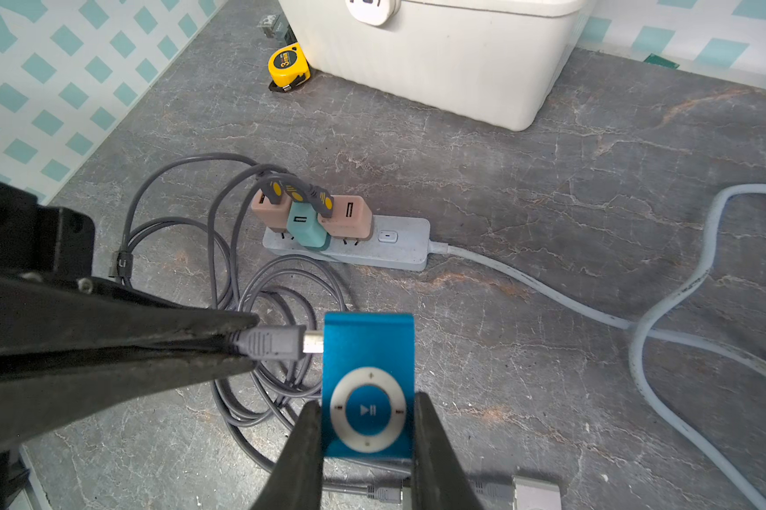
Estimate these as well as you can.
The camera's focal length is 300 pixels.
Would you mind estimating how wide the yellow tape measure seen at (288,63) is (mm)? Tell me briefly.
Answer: The yellow tape measure seen at (288,63): about 52 millimeters.
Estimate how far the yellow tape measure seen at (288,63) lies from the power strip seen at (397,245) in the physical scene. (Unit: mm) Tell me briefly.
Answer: Around 304 millimeters.
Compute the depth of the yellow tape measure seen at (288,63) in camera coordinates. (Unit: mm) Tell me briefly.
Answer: Depth: 411 millimeters.
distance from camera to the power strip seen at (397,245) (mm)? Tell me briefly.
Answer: Around 280 millimeters.
